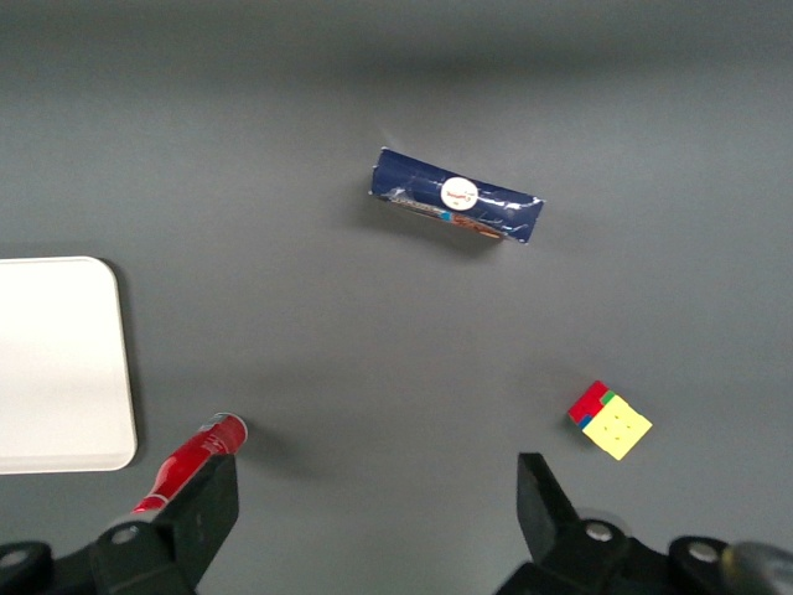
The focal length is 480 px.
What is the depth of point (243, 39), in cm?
51.2
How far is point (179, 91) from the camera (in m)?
0.521
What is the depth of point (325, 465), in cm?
59.1
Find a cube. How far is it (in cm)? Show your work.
Position in the image: (610, 420)
Opposite edges: (592, 440), (625, 400)
Apparent span = √((625 − 592)² + (440 − 400)²) = 52 px
Physical span ≈ 5.7 cm
Depth = focal length × physical span ÷ apparent span = 480 × 5.7 ÷ 52 = 52.6 cm
